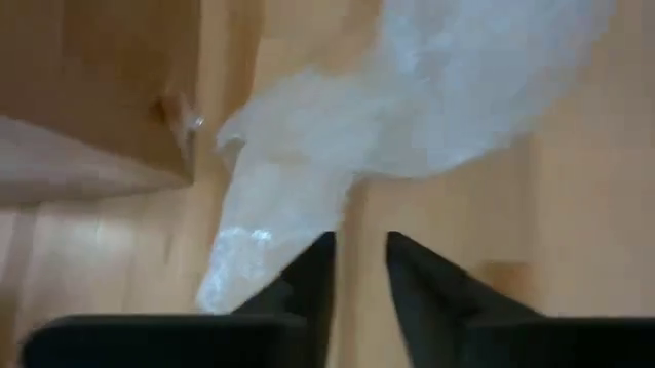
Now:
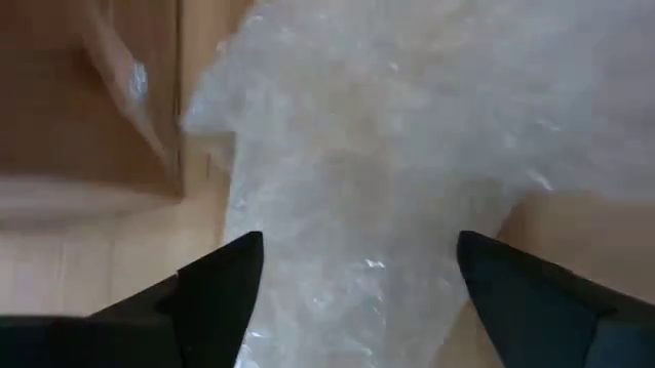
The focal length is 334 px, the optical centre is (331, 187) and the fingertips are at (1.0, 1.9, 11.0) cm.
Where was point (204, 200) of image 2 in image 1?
[206, 184]
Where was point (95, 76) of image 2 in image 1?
[162, 114]
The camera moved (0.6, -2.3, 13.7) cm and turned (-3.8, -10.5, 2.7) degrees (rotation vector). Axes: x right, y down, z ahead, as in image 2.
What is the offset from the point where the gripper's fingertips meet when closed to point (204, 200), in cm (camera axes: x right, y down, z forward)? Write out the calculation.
Same point in image 1: (206, 184)
Lens distortion: small
With the camera's turn undone = (206, 184) rotated by (3.8, 10.5, -2.7) degrees = (271, 167)
Disparity in x = 271 - 204 = 67 px
Pixels from centre = 271 - 331 = -60 px
Depth = (focal length * move right - pixels from centre * move ahead) / disparity = (334 * 0.6 - (-60) * 13.7) / 67 = (200.4 - (-822)) / 67 = 1022.4 / 67 = 15.3 cm
Right of the camera = (x - centre x) * depth / focal length = (204 - 331) * 15.3 / 334 = -5.8 cm
Down from the camera = (y - centre y) * depth / focal length = (200 - 187) * 15.3 / 334 = 0.6 cm
Offset = (right, down, depth) - fingertips = (-5.8, 0.6, 15.3) - (1.0, 1.9, 11.0) = (-6.8, -1.3, 4.3) cm
Is that point where the fingertips would close? no
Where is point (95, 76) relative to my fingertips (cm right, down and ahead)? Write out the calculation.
Same point in image 1: (162, 114)
Lens distortion: small
With the camera's turn undone = (162, 114) rotated by (3.8, 10.5, -2.7) degrees = (228, 103)
Disparity in x = 228 - 95 = 133 px
Pixels from centre = 228 - 331 = -103 px
Depth = (focal length * move right - pixels from centre * move ahead) / disparity = (334 * 0.6 - (-103) * 13.7) / 133 = (200.4 - (-1411.1)) / 133 = 1611.5 / 133 = 12.1 cm
Right of the camera ≈ -8.7 cm
Down from the camera ≈ -4.1 cm
Offset = (right, down, depth) - fingertips = (-8.7, -4.1, 12.1) - (1.0, 1.9, 11.0) = (-9.7, -6.0, 1.1) cm
Is that point where the fingertips would close? no
